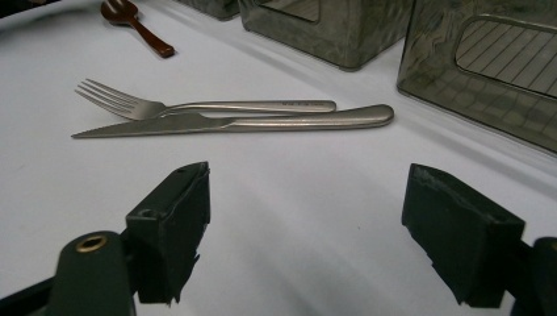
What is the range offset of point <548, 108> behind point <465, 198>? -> Point <548, 108> sits 74 millimetres further back.
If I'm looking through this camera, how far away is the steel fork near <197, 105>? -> Approximately 218 millimetres.
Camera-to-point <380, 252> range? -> 129 millimetres, roughly.
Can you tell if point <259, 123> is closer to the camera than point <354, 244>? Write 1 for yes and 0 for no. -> 0
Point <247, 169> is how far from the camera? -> 172 millimetres, roughly.
